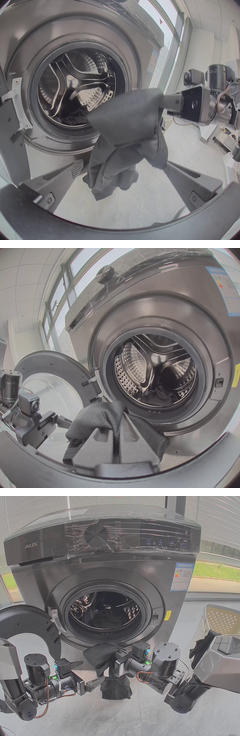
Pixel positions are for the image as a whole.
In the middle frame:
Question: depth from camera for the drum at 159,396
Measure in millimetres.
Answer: 310 millimetres

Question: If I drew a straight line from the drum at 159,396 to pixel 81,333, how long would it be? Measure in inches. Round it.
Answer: 16 inches

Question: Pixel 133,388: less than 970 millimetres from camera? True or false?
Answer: true

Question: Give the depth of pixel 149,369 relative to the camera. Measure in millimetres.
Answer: 486 millimetres

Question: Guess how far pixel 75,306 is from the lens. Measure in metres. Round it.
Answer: 0.24 metres

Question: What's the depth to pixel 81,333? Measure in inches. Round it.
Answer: 11 inches

